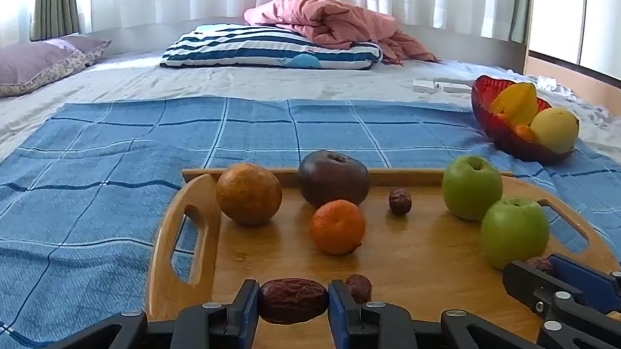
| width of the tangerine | 4 cm |
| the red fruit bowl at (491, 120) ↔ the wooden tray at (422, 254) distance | 37 cm |
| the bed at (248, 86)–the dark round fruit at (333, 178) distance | 61 cm |
